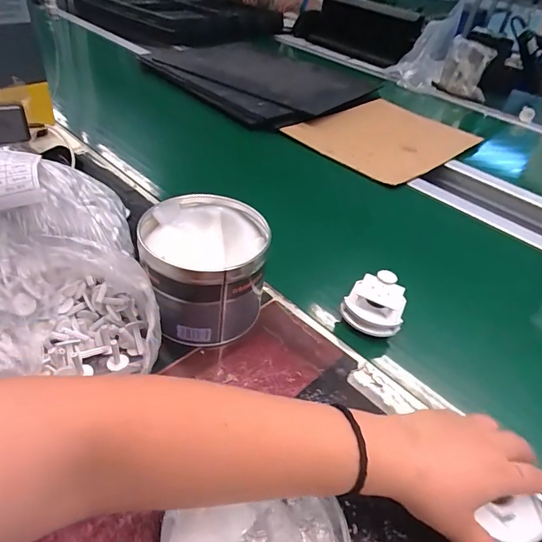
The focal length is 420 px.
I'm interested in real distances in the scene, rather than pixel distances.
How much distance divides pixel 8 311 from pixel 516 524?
432 mm

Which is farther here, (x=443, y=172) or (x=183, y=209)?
(x=443, y=172)

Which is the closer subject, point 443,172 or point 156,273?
point 156,273

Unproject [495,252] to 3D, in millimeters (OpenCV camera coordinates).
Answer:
(370, -29, 731)

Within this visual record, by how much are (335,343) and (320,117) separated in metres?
0.660

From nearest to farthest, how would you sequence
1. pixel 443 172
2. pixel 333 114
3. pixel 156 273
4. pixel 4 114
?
pixel 156 273
pixel 4 114
pixel 443 172
pixel 333 114

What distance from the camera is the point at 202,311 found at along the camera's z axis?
397mm

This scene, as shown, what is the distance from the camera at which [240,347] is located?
43.5 centimetres

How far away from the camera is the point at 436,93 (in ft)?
4.143

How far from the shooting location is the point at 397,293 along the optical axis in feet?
1.538

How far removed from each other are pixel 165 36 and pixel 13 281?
51.97 inches

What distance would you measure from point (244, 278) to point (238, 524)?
196 mm

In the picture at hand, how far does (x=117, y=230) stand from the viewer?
432 millimetres

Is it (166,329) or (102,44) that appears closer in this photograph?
(166,329)

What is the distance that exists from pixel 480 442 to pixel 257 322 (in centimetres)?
23.5

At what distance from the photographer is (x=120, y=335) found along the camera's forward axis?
39.3 centimetres

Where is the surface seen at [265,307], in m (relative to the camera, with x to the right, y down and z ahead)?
(-0.008, 0.042, 0.483)

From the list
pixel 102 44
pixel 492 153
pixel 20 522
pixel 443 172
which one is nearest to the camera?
pixel 20 522

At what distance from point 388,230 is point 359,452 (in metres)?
0.630

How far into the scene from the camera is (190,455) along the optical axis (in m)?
0.228

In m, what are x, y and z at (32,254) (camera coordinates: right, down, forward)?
(-0.214, -0.015, 0.366)

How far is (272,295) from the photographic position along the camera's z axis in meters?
0.501

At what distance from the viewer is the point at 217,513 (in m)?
0.297
